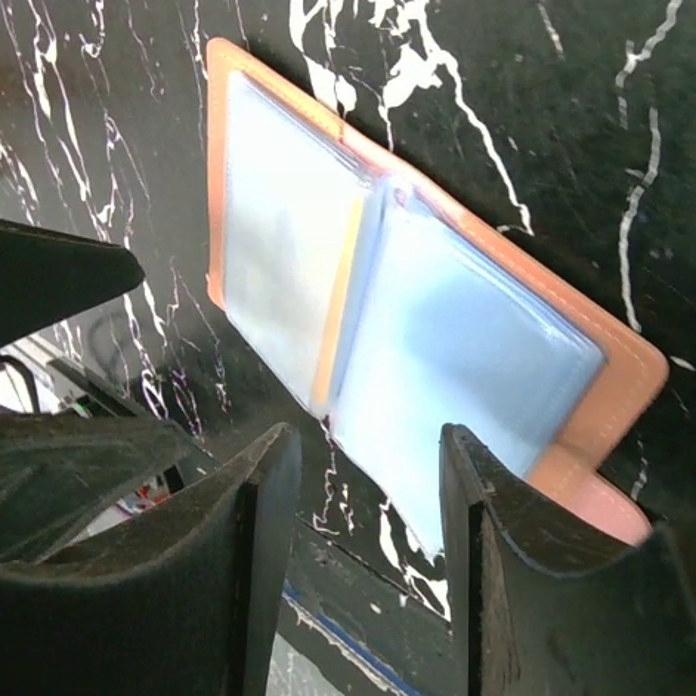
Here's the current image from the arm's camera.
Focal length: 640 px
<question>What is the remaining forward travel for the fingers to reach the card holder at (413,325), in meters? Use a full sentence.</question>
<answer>The gripper's remaining advance to be level with the card holder at (413,325) is 0.035 m.</answer>
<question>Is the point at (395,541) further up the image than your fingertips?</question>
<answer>No.</answer>
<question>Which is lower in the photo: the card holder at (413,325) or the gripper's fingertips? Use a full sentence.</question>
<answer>The gripper's fingertips are lower in the photo.</answer>
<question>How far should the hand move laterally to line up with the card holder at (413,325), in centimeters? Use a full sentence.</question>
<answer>Relative to the jaws, the side-to-side position of the card holder at (413,325) is 1.2 cm right.</answer>
